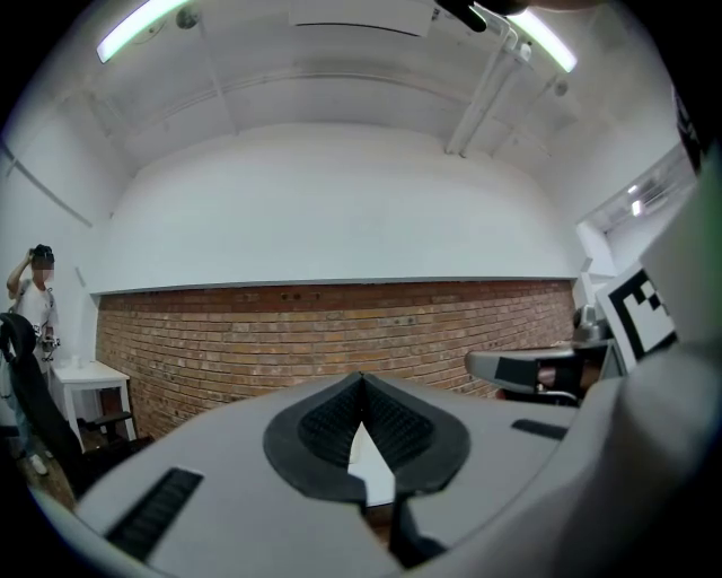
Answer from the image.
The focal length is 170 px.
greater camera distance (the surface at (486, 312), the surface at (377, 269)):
The surface at (486, 312)
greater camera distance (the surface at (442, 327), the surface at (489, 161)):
The surface at (489, 161)
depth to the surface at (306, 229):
0.918 m
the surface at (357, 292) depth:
1.002 m
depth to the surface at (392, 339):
0.949 m
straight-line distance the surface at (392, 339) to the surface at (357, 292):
0.338 m
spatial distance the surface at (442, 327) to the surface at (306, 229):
1.019 m
